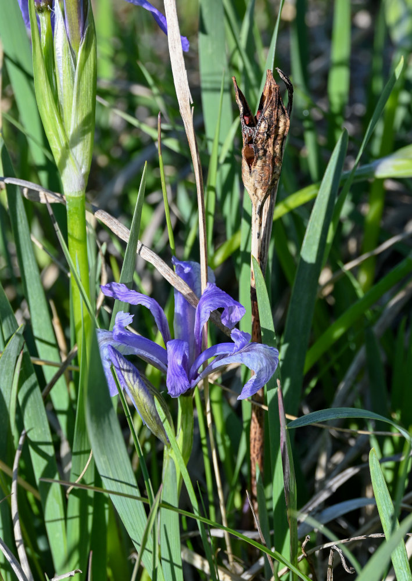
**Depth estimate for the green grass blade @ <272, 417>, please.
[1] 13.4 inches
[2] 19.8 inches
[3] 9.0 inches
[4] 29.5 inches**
3

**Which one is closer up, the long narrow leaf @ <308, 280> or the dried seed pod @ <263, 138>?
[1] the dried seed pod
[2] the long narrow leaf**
1

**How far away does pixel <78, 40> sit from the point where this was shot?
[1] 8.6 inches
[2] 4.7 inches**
1

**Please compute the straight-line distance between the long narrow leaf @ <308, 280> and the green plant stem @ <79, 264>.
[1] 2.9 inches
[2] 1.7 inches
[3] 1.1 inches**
1

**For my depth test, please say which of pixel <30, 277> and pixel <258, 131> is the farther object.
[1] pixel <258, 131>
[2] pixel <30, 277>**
2

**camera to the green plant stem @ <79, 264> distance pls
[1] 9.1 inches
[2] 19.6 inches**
1

